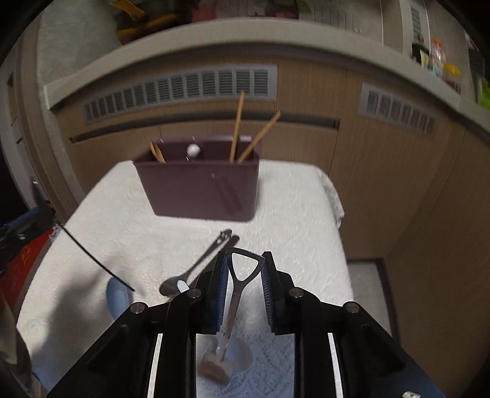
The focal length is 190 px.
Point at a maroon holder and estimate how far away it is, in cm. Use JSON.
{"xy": [208, 187], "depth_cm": 25.3}
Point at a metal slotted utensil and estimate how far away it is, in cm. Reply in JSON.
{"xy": [169, 289], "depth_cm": 20.2}
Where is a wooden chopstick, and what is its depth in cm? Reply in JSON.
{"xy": [249, 149], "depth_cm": 27.8}
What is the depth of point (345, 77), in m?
0.29
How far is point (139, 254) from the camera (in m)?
0.24
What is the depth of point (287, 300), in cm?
7.6
